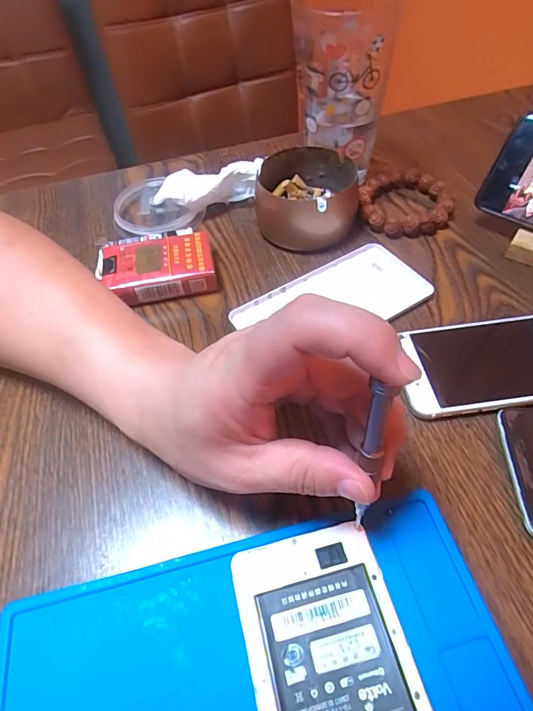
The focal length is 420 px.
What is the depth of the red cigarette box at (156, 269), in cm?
34.3
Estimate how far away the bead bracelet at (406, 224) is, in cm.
38.1
